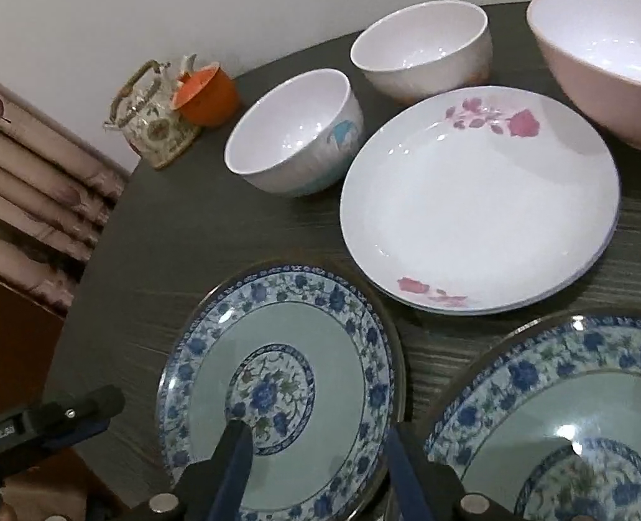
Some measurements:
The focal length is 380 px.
Q1. Which is the closer of the two, the point at (569, 489) or the orange lidded cup at pixel (204, 92)?
A1. The nearer one is the point at (569, 489).

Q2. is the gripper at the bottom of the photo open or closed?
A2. the gripper is open.

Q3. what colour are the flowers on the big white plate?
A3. pink

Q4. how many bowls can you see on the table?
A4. there are three bowls.

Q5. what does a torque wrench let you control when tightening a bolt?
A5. how much twisting force is applied

Q6. how far between the orange lidded cup at pixel (204, 92) and the flowered teapot at pixel (149, 115)
A6. Roughly 9.9 cm in a straight line.

Q7. From where this photo was taken, how far away is the flowered teapot at pixel (149, 115)?
A7. 46.4 cm from the camera.

